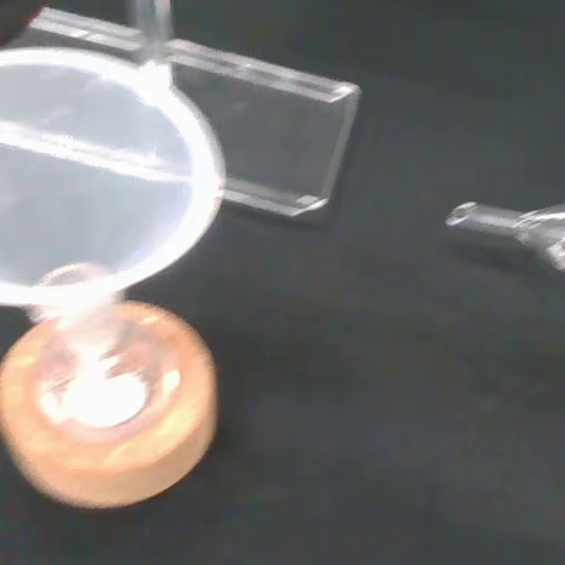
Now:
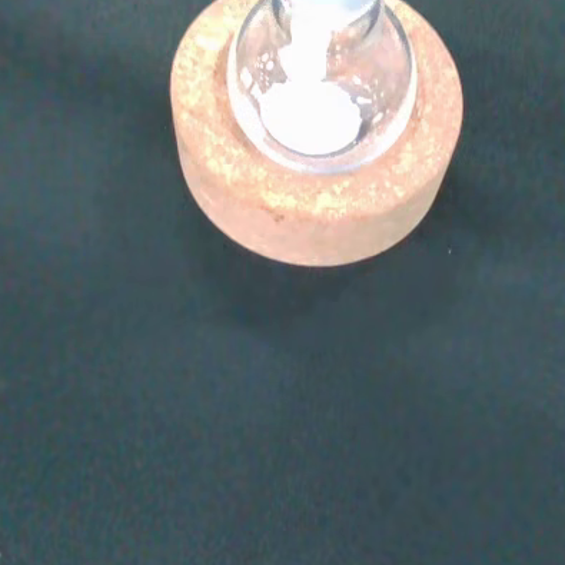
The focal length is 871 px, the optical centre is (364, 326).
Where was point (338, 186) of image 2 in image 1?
[121, 447]
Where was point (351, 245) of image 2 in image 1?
[139, 488]
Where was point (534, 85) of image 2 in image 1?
[280, 353]
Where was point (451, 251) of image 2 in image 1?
[220, 482]
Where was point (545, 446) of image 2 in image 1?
out of view
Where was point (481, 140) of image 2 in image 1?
[242, 398]
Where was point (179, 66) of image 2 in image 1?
out of view
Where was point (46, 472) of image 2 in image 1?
out of view
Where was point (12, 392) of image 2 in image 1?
out of view
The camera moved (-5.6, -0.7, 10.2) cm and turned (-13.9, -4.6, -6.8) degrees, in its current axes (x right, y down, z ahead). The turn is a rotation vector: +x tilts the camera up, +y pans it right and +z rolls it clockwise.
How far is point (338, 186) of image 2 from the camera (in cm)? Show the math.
In image 1: (121, 447)
Lens distortion: small
With the camera's turn undone = (121, 447) rotated by (13.9, 4.6, 6.8) degrees = (195, 210)
Disparity in x = 195 - 338 = -143 px
Pixels from centre = 195 - 364 = -169 px
Depth = (focal length × move right - pixels from centre × move ahead) / disparity = (871 × (-5.6) - (-169) × 10.2) / (-143) = (-4877.6 - (-1723.8)) / (-143) = -3153.8 / (-143) = 22.1 cm
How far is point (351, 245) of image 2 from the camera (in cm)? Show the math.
In image 1: (139, 488)
Lens distortion: small
With the camera's turn undone = (139, 488) rotated by (13.9, 4.6, 6.8) degrees = (210, 251)
Disparity in x = 210 - 351 = -141 px
Pixels from centre = 210 - 364 = -154 px
Depth = (focal length × move right - pixels from centre × move ahead) / disparity = (871 × (-5.6) - (-154) × 10.2) / (-141) = (-4877.6 - (-1570.8)) / (-141) = -3306.8 / (-141) = 23.5 cm
